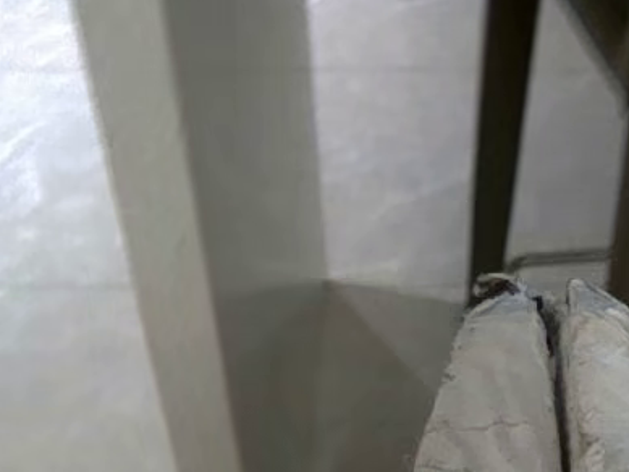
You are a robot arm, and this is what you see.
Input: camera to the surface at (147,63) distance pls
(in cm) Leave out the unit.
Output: 51
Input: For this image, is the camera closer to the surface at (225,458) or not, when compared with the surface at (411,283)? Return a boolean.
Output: true
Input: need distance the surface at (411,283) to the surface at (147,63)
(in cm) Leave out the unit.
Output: 84
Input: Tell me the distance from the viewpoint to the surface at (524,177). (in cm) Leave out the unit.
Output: 151
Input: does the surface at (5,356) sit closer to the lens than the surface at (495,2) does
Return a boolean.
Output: false
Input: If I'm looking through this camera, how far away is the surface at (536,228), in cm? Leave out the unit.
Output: 140
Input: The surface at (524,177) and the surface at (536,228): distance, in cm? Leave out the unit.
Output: 13
